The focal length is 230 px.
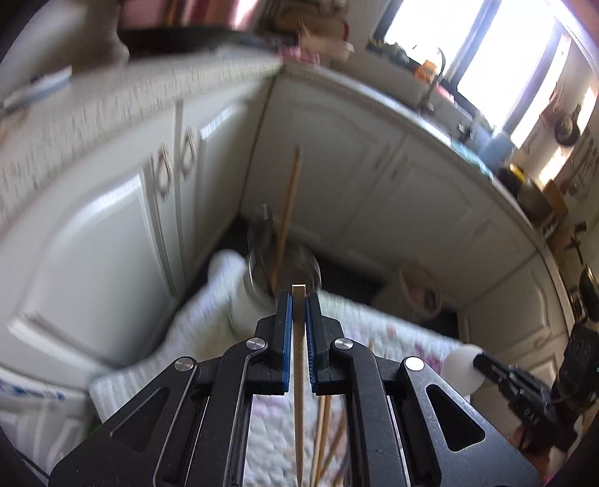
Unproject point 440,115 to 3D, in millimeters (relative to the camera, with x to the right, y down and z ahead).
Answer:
(721, -645, 852)

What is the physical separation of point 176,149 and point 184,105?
0.082 meters

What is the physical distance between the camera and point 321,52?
68.1cm

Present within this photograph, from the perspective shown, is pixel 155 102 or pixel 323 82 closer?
pixel 155 102

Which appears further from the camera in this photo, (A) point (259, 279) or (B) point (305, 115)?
(B) point (305, 115)

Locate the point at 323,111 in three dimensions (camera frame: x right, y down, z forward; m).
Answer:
(0.085, -0.422, 0.639)

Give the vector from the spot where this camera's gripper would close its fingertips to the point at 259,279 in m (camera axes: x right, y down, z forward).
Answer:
(-0.039, 0.002, 0.113)

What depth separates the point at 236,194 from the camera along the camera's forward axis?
2.899ft

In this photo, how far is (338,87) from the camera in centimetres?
55.1

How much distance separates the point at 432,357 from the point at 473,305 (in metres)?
1.016

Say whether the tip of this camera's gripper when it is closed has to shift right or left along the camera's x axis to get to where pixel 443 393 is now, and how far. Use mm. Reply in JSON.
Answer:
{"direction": "right", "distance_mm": 49}

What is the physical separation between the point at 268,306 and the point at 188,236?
451 millimetres

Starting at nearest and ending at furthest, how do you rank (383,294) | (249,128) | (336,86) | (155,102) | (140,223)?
(155,102), (140,223), (336,86), (249,128), (383,294)

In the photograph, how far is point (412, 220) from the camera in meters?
0.827

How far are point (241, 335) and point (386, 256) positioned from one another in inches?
33.91

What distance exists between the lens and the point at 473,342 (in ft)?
3.024

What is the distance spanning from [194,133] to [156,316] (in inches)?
18.66

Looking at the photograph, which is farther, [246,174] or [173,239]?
[246,174]

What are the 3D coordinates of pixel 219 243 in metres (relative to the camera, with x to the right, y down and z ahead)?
(-0.324, -0.009, 0.947)

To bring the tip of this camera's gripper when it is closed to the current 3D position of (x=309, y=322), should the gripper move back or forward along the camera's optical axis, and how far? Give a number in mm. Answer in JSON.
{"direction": "back", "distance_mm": 30}

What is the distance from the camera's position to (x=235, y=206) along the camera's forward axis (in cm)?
95.9

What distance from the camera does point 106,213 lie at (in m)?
0.236

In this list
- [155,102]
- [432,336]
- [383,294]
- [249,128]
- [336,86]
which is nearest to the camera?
[155,102]

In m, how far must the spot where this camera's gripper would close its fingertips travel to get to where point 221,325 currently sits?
0.221

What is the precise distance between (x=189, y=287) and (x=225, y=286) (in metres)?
0.499

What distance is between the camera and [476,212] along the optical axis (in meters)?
0.698

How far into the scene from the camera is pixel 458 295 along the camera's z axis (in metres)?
1.041
